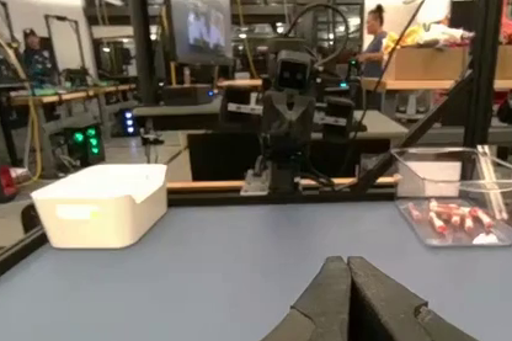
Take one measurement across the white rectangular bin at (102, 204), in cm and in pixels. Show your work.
Physical span ≈ 19.2 cm
Opposite edges: (36, 206), (166, 206)
Span in pixels = 166 − 36 = 130 px
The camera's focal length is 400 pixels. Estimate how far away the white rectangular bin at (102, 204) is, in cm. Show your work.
Distance = focal length × physical span ÷ span in pixels = 400 × 19.2 ÷ 130 = 59.1 cm
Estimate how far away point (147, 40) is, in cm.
109.7
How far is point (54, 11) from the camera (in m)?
4.757
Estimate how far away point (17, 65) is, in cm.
381.9
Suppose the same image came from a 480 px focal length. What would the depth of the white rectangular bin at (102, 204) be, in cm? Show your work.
Distance = focal length × physical span ÷ span in pixels = 480 × 19.2 ÷ 130 = 70.9 cm
